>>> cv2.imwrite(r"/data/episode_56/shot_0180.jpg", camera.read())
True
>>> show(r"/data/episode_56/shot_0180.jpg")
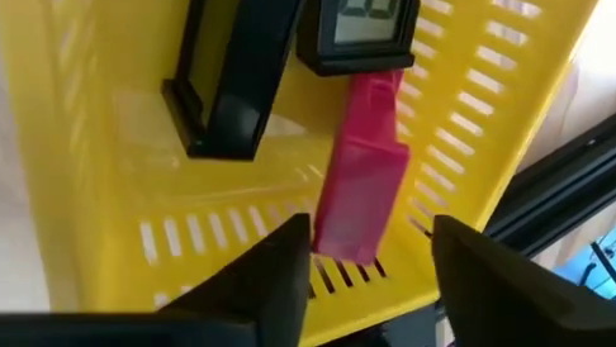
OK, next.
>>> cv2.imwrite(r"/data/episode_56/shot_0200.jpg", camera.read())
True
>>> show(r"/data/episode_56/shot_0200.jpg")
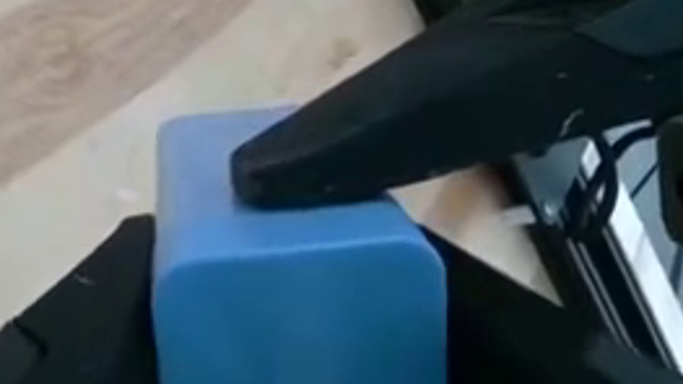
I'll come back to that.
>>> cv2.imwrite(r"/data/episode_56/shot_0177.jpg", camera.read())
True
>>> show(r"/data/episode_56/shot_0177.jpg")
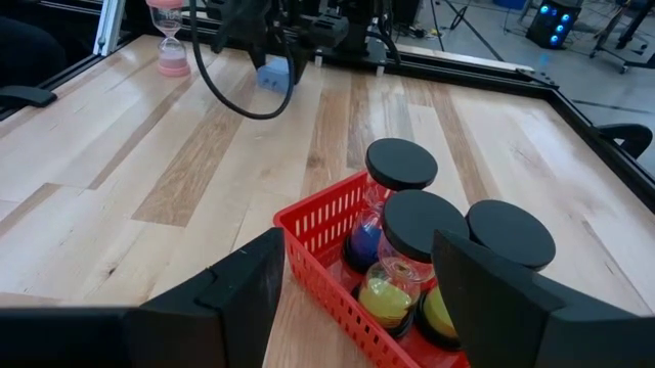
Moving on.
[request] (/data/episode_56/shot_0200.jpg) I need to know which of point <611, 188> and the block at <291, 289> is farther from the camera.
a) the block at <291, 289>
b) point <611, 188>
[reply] b
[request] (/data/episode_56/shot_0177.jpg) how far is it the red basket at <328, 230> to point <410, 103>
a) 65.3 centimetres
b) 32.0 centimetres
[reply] b
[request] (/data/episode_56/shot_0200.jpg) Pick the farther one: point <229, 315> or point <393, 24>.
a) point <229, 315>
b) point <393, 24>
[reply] b
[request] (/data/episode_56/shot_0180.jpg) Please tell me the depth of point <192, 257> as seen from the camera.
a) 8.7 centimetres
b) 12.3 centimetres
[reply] b
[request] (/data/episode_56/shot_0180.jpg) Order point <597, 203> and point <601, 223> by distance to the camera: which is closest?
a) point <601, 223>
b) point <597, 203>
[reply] b
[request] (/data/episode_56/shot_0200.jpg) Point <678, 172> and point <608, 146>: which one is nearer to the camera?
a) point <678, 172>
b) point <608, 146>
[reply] a
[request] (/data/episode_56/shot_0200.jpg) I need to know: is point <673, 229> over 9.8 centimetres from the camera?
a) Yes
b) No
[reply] a
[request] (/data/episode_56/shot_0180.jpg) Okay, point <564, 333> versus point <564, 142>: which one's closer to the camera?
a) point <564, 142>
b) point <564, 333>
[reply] b
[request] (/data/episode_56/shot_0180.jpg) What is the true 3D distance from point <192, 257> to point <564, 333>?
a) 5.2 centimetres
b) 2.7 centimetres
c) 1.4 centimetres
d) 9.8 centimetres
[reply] d
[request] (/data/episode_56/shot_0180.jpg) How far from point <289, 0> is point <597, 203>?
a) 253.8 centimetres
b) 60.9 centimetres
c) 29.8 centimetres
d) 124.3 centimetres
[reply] c
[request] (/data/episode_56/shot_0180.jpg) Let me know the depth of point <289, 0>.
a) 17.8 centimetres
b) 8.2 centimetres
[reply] b
